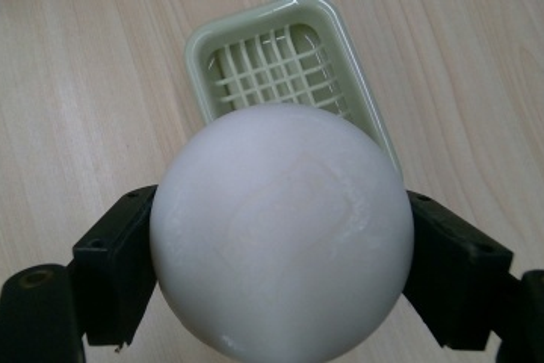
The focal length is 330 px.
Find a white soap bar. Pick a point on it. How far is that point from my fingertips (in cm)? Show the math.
Where the fingertips would meet: pixel (265, 200), depth ≈ 11.2 cm
White soap bar: pixel (283, 226), depth ≈ 6.8 cm
Forward = object depth - fingertip depth = 6.8 - 11.2 = -4.4 cm
Right of the fingertips ≈ 0.0 cm
Down from the fingertips ≈ 0.3 cm
Distance = √(forward² + right² + down²) = √((-4.4)² + 0.0² + 0.3²) = 4.4 cm
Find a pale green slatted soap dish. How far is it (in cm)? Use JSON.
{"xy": [269, 55], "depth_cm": 17.9}
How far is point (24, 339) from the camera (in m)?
0.049
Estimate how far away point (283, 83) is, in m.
0.181
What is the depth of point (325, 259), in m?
0.067
